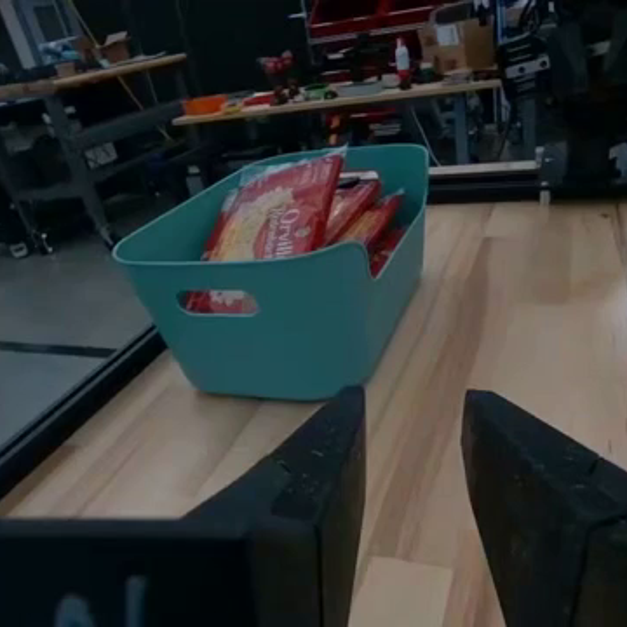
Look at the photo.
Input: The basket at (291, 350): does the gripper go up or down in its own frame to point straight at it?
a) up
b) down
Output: b
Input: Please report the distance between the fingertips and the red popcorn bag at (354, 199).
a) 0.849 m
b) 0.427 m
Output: b
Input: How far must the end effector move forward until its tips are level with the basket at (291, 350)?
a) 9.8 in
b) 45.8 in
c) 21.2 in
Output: a
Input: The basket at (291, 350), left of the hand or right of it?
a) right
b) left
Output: b
